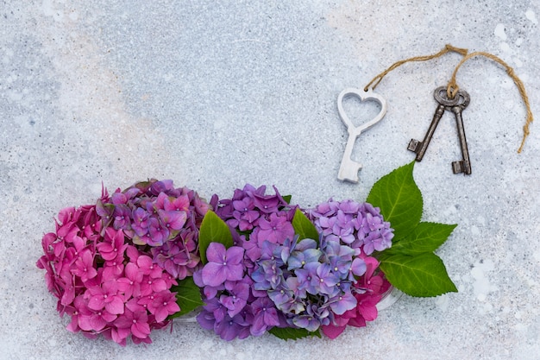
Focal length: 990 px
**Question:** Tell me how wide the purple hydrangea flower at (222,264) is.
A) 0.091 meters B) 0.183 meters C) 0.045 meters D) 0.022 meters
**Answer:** C

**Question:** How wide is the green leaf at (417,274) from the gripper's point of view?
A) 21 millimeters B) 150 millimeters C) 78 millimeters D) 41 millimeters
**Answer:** D

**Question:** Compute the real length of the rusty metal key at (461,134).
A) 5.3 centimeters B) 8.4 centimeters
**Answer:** B

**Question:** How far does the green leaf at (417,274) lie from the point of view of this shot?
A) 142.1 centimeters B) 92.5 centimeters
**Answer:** B

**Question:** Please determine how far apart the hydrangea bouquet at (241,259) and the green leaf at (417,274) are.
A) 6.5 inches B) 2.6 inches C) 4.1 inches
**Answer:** A

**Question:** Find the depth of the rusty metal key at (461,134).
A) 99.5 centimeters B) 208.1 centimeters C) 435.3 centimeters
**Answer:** A

